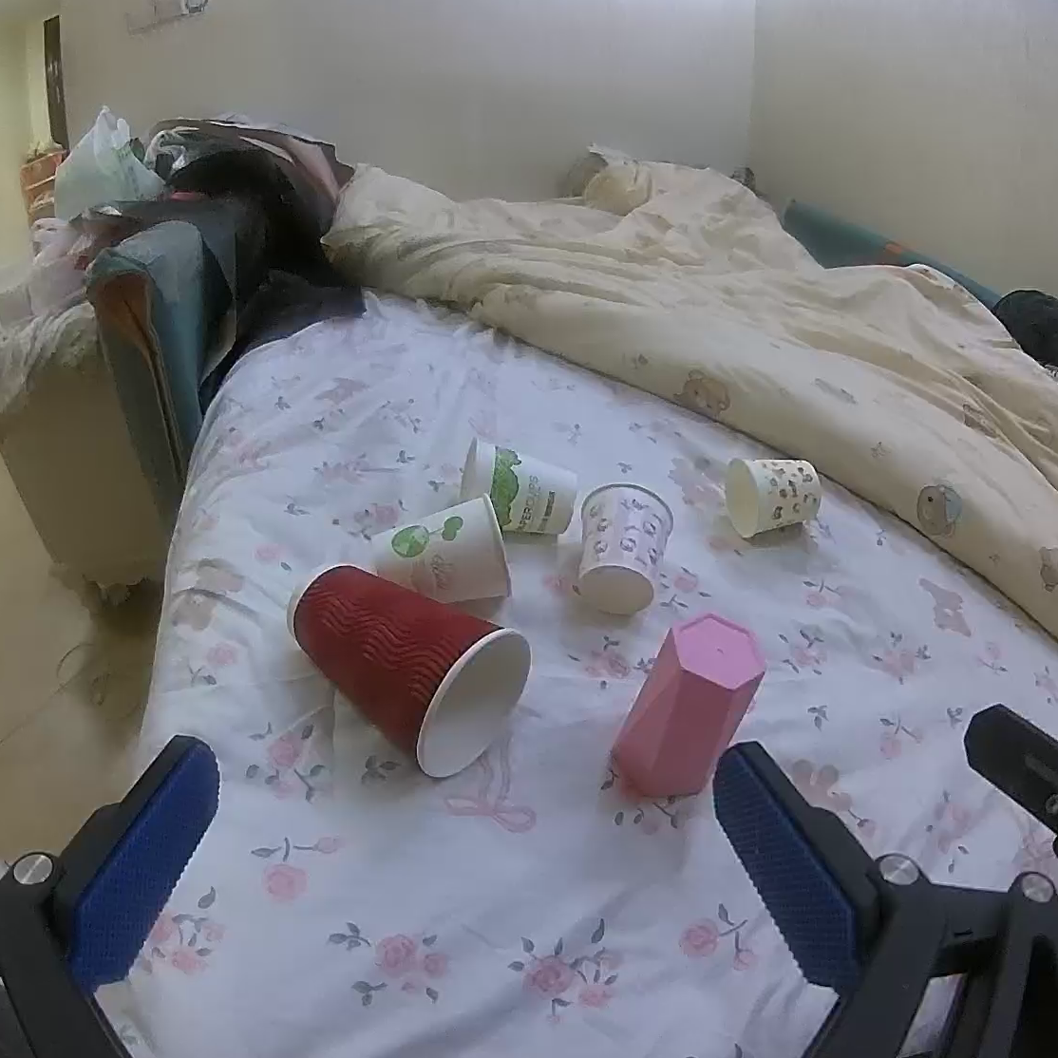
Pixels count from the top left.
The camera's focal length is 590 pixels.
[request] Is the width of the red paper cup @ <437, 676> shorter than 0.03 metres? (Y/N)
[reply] N
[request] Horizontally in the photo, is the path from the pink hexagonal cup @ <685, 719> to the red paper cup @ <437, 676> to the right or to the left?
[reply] left
